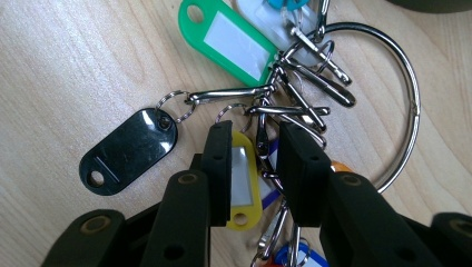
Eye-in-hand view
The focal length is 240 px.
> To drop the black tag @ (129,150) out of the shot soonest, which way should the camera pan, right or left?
right
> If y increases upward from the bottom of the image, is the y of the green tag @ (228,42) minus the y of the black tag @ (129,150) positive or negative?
positive
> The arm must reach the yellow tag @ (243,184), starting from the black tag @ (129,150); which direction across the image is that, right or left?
right
